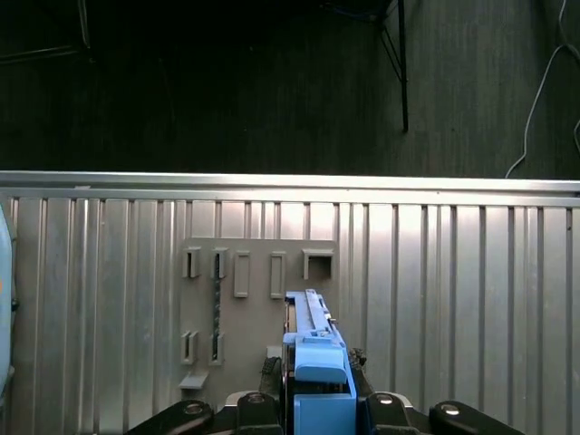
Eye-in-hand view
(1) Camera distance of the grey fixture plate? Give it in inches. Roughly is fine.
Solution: Estimated at 18 inches.
